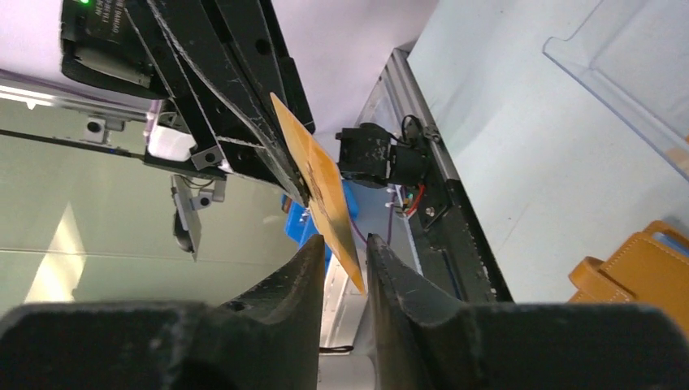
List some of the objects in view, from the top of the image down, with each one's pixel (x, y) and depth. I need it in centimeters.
1. clear plastic container: [632, 55]; 30.5 cm
2. brown leather wallet: [644, 270]; 24.5 cm

